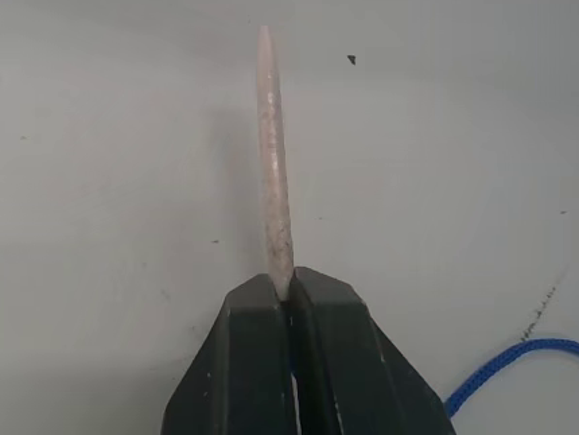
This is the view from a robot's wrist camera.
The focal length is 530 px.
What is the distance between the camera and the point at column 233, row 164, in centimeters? about 11.6 centimeters
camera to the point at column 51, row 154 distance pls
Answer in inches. about 4.5 inches
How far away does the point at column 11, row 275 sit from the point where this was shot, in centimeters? about 9.9 centimeters
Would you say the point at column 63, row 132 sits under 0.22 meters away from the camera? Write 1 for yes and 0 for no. 1
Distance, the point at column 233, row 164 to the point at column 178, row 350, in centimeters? about 4.2 centimeters
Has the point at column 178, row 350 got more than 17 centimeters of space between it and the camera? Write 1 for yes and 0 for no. 0
